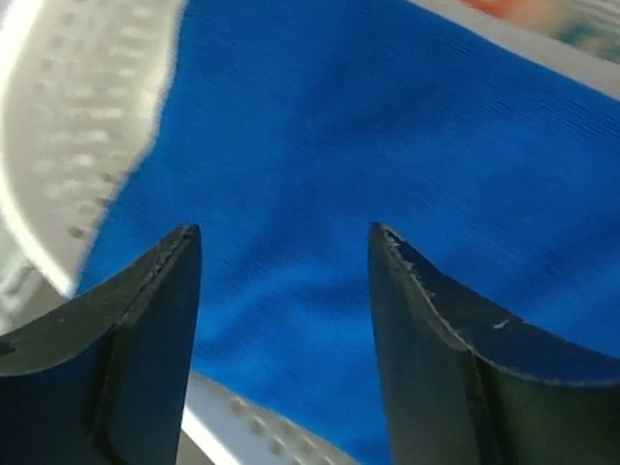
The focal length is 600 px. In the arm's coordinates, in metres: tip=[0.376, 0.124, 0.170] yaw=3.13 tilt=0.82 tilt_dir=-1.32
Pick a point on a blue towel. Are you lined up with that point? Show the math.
Blue towel: at (333, 108)
Spot straight below the gripper: (336, 199)
Gap right in the image ≈ 0.000 m
Gap up in the image ≈ 0.033 m
Image right, in the arm's axes = (cos(yaw), sin(yaw)) = (cos(3.13), sin(3.13)) = (-1.000, 0.012)
Image up, in the arm's axes = (-sin(yaw), cos(yaw)) = (-0.012, -1.000)
Move = gap right × image right + gap up × image up = 0.000 × (-1.000, 0.012) + 0.033 × (-0.012, -1.000) = (0.000, -0.033) m
New position = tip + move = (0.376, 0.124) + (0.000, -0.033) = (0.376, 0.091) m
Length of the move = √(0.000² + (-0.033)²) = 0.033 m
Lined up (within 0.02 m)? 0.033 ≥ 0.02, so no
